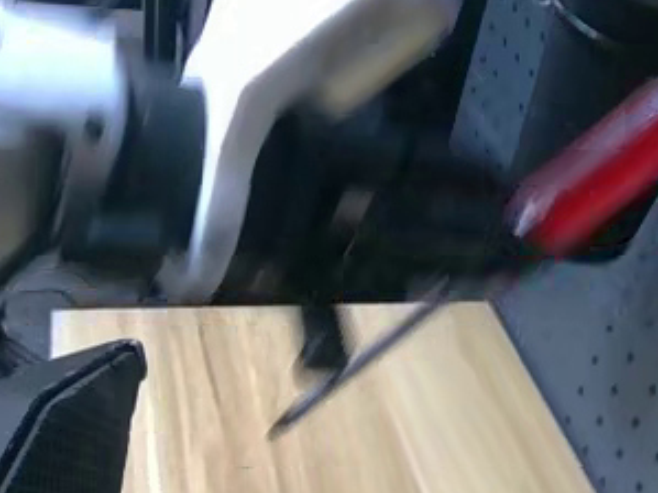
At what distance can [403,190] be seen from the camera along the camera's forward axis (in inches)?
9.12

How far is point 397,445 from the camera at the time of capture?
0.482 m

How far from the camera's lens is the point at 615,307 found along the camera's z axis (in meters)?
0.454

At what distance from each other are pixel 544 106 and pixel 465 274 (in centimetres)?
11.9

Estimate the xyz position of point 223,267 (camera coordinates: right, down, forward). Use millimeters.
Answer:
(-25, 5, 210)

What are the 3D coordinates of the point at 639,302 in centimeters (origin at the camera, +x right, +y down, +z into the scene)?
(15.8, 2.9, 43.1)

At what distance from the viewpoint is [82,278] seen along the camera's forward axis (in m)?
0.211

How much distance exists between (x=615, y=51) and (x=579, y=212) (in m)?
0.076

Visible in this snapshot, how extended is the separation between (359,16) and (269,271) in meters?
0.072

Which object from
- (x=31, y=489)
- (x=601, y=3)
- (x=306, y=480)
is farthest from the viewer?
(x=306, y=480)

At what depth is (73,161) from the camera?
199 millimetres

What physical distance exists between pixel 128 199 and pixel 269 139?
0.036 metres

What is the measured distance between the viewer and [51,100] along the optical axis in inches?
7.78

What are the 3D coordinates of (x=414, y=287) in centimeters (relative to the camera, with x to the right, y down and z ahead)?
(2.4, 1.1, 23.7)

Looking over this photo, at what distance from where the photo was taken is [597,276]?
473 millimetres

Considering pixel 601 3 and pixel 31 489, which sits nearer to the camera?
pixel 31 489

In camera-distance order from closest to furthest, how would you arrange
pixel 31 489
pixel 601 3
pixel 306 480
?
pixel 31 489
pixel 601 3
pixel 306 480

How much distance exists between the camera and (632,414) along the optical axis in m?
0.438

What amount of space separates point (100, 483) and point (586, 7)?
263mm

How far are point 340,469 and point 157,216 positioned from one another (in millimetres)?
286

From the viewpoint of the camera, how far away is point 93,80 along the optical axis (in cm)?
20.5
